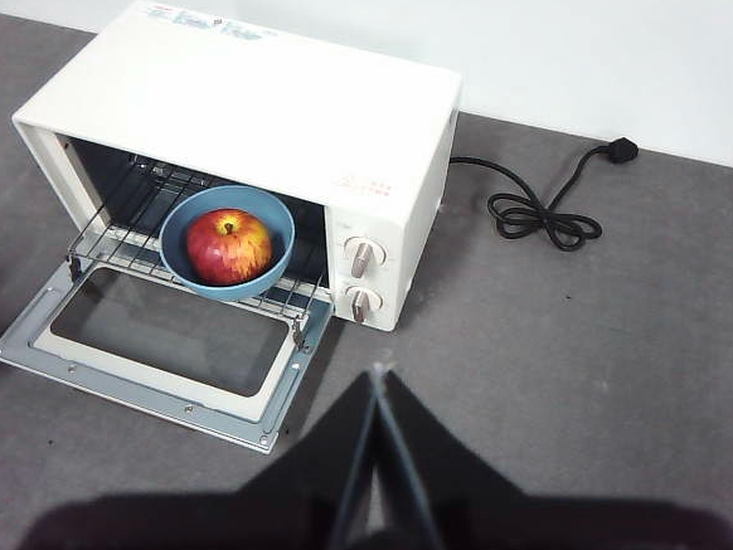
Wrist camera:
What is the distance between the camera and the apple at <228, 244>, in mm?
around 498 mm
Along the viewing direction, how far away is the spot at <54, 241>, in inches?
around 26.7 in
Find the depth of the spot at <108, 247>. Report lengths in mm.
around 632 mm
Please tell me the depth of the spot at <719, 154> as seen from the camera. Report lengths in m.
around 0.785 m
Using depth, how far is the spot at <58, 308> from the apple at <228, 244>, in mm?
around 218 mm
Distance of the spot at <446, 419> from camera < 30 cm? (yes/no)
no
